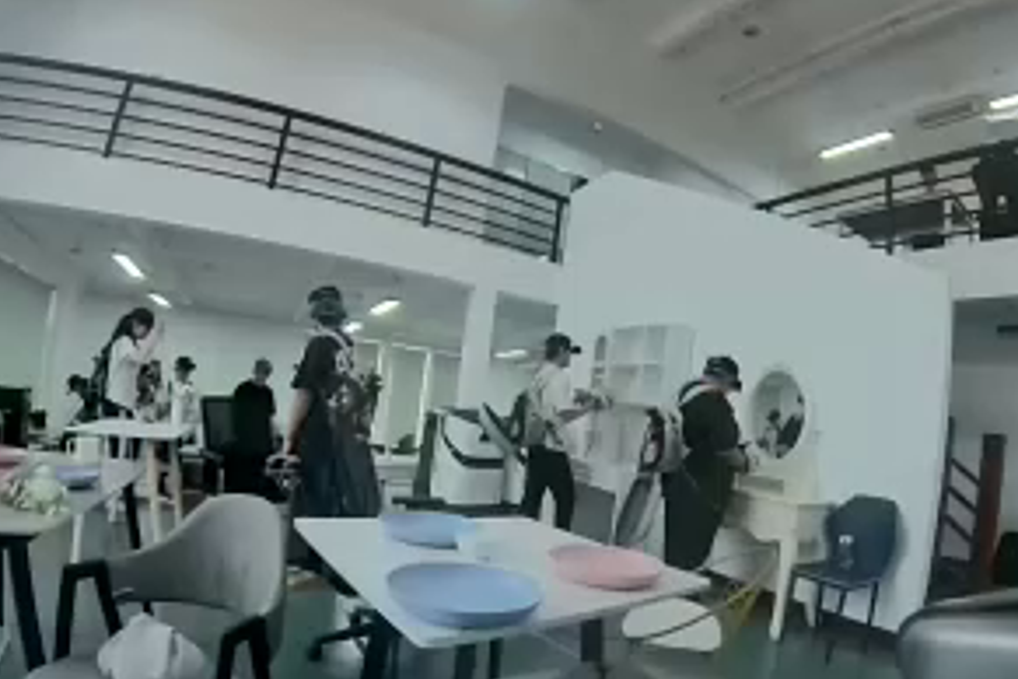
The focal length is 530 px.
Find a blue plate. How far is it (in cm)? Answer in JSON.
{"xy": [467, 596], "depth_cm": 83.8}
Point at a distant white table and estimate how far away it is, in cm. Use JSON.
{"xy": [386, 547], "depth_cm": 105.3}
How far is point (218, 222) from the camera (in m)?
3.815
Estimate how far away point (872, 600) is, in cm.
249.3
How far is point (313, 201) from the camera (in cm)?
425.8
